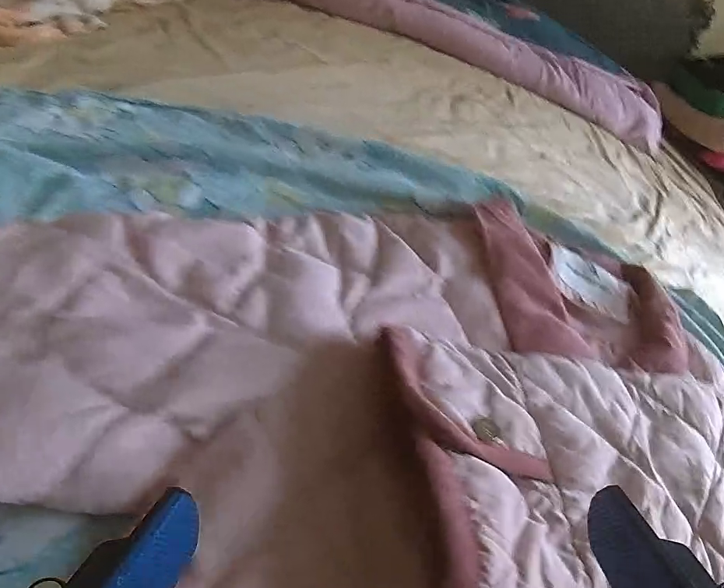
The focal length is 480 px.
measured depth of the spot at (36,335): 18.7 centimeters
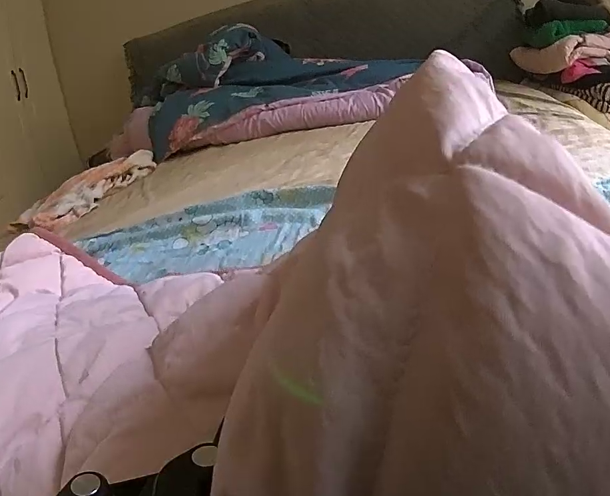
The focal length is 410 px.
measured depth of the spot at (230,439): 6.9 centimeters
